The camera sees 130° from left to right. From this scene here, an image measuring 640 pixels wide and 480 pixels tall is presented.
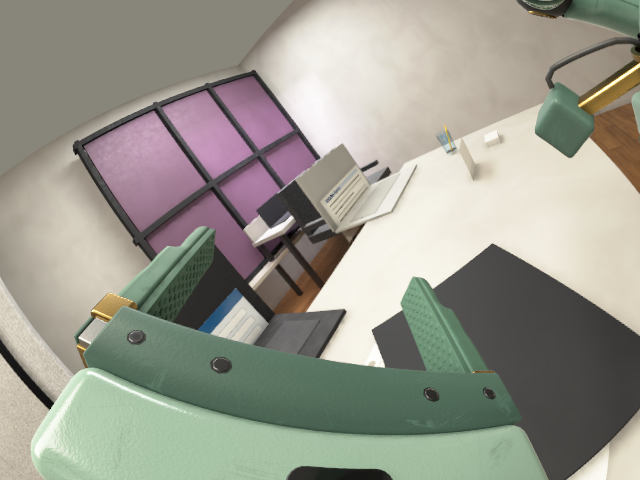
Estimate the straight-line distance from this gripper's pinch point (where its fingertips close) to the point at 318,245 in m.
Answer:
3.741

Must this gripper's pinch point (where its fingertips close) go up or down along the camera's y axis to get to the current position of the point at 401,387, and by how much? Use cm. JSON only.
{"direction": "down", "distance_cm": 2.0}

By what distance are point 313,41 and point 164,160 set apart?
2.343 m

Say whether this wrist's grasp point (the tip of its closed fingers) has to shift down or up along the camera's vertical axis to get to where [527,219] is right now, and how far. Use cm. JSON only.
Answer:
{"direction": "up", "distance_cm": 6.7}

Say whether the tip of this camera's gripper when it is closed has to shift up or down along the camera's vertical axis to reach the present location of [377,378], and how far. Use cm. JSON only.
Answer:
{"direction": "down", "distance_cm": 1.7}

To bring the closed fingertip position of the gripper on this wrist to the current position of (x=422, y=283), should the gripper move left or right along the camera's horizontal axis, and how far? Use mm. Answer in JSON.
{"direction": "right", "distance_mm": 60}

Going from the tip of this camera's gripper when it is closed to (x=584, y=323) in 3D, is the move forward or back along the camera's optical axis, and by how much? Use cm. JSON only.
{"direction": "forward", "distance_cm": 11.9}

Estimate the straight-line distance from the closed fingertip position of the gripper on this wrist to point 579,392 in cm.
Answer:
37.8

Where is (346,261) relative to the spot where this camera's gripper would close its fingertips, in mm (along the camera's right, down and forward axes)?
(103, 65, 902)

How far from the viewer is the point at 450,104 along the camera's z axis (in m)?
2.722

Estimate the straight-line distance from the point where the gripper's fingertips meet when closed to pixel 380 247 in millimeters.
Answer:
847

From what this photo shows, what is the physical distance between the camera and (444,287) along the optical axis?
56.8cm

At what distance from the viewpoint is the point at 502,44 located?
6.517 ft

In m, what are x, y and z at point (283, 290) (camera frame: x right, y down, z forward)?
(-0.438, 0.605, 3.321)

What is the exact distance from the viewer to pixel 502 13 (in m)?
1.765

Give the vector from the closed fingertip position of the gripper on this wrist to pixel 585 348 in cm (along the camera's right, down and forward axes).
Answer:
(36.9, 13.3, 9.2)

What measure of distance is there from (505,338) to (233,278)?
0.823 meters

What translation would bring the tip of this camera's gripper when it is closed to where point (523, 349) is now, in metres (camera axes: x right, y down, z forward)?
(0.310, 0.149, 0.173)

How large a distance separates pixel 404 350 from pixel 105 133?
2966mm

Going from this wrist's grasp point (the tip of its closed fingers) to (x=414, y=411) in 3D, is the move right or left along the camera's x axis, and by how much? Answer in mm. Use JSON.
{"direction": "right", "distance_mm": 25}
